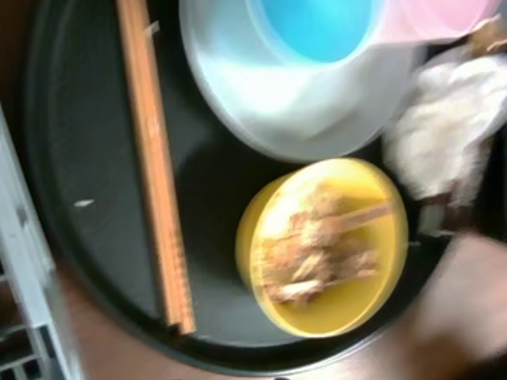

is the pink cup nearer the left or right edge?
right

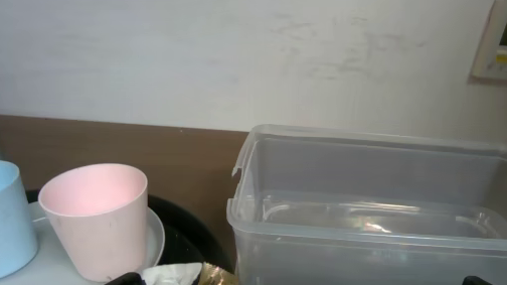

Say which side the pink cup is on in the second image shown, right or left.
left

